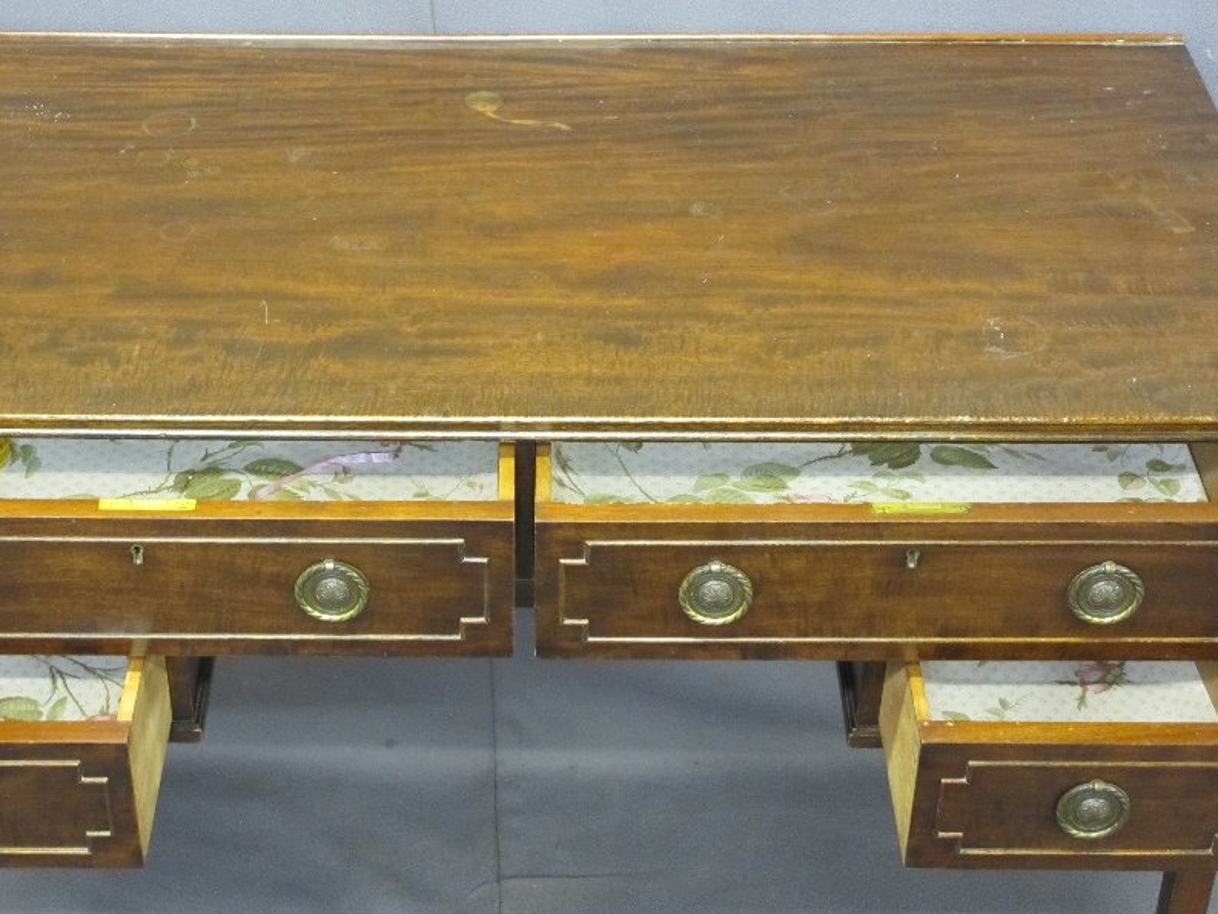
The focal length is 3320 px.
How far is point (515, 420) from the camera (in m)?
2.41
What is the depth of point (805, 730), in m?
3.18
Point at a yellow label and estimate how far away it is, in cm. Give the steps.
Pixel: (146, 504)
Edges: (95, 506), (195, 504)
Size in pixels = sqrt((195 - 95)^2 + (506 - 504)^2) = 100 px
Physical size: about 7.4 cm
Distance from the camera = focal length * physical size / size in pixels = 3320 * 7.4 / 100 = 245.7 cm
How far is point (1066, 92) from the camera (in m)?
2.74
